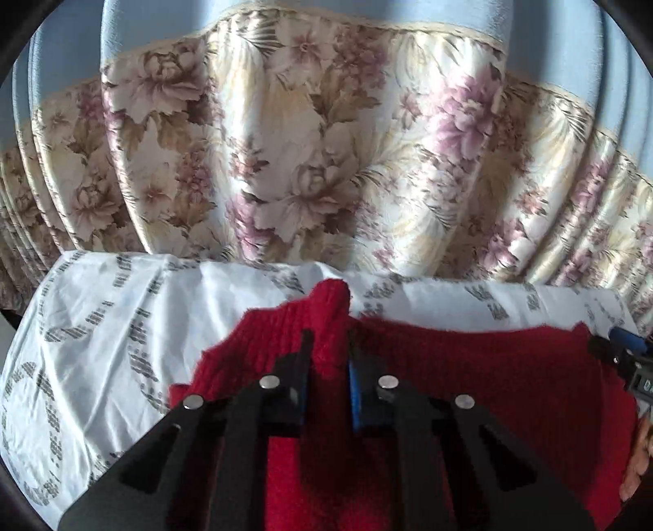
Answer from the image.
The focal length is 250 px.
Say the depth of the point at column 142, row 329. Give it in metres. 0.167 m, roughly.
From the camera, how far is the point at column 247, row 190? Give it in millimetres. The depth is 286 mm.
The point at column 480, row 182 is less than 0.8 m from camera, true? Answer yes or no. yes
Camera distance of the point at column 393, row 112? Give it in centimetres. Somewhere near 26.9 cm.
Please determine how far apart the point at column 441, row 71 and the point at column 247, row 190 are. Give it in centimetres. It comes to 26.8 cm.
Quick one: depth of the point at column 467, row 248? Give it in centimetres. Estimated at 46.7 cm.
